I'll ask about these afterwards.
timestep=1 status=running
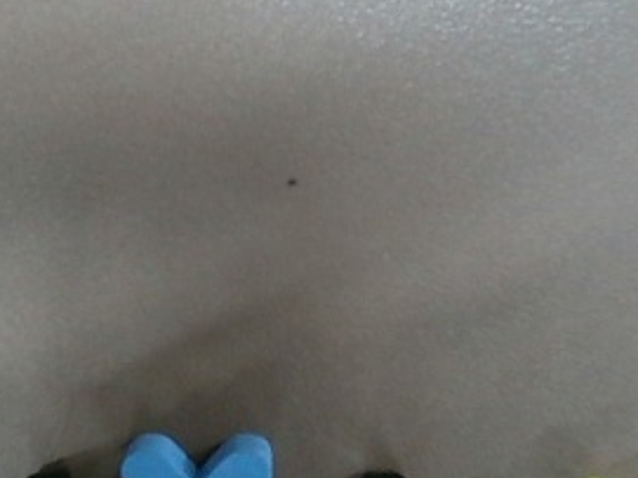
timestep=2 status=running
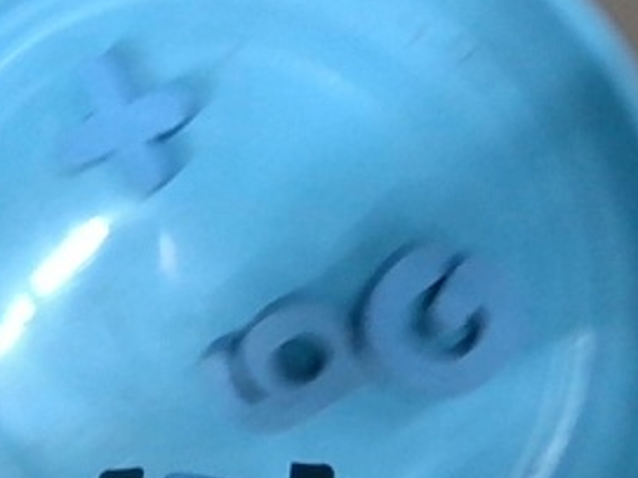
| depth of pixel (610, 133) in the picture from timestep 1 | 145 millimetres. |
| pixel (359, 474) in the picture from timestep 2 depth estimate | 205 millimetres. |
